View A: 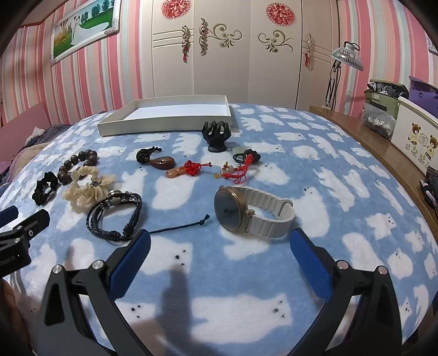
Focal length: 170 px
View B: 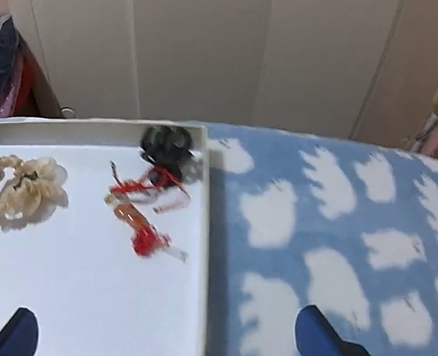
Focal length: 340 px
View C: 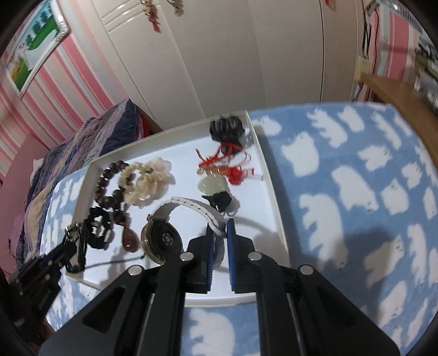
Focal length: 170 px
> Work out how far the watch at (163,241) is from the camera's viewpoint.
roughly 13 centimetres
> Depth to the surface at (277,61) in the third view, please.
roughly 73 centimetres
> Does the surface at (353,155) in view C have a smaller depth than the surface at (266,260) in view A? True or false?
false
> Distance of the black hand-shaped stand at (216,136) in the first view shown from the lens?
roughly 27 centimetres
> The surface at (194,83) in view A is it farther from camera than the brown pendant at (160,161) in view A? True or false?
true
